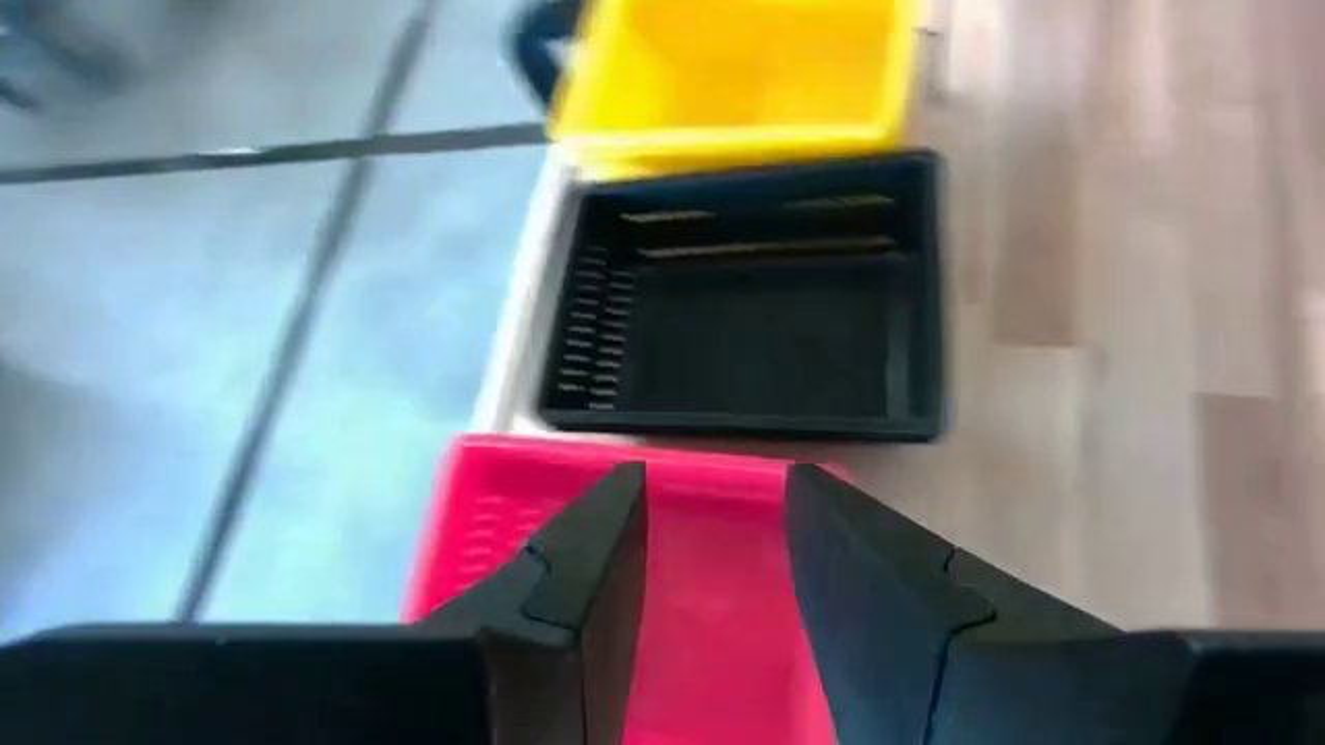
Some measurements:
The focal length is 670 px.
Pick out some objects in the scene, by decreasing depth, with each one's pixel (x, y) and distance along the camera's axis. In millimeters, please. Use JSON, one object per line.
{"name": "yellow plastic bin", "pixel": [632, 87], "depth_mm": 365}
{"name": "black plastic bin", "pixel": [789, 301], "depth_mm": 359}
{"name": "red plastic bin", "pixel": [723, 657], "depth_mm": 287}

